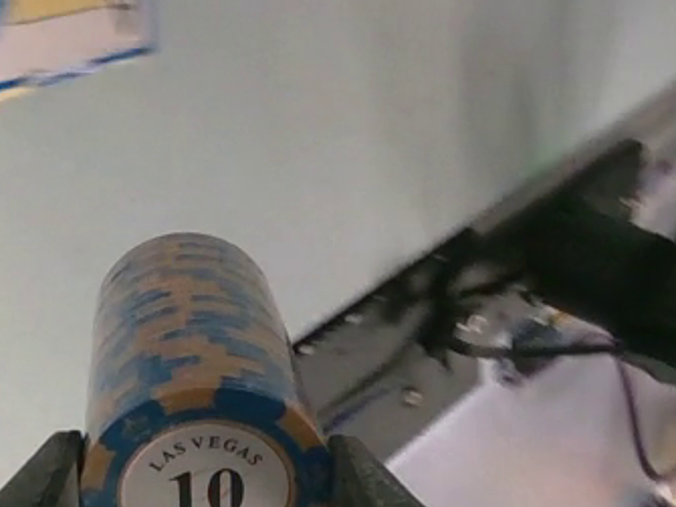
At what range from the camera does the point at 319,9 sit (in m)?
0.360

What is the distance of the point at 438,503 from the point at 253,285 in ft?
1.531

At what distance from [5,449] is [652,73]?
471mm

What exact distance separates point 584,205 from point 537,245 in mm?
45

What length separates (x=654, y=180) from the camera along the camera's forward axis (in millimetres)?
654

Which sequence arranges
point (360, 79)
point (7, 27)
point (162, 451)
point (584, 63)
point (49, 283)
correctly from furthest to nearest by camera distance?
point (584, 63) → point (360, 79) → point (49, 283) → point (7, 27) → point (162, 451)

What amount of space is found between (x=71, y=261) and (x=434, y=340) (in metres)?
0.249

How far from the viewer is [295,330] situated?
42.1 cm

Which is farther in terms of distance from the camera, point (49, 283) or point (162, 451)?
point (49, 283)

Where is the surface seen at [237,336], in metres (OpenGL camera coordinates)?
(-0.017, -0.014, -0.142)

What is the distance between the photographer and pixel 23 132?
27.9cm

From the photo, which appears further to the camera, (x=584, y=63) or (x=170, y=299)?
(x=584, y=63)

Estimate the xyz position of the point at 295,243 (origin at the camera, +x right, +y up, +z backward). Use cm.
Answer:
(-2.0, 0.4, -39.9)

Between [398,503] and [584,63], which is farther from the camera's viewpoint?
[584,63]

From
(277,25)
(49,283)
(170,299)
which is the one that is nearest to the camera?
(170,299)

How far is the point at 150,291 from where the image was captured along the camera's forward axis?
156mm

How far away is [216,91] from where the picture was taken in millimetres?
334

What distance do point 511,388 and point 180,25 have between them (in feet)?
1.271

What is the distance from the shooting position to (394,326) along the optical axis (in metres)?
0.476

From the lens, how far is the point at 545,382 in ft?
2.137

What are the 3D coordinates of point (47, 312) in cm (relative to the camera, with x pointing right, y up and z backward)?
(-10.7, -2.1, -31.0)

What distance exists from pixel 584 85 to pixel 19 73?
37.4 cm

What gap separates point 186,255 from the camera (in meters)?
0.172
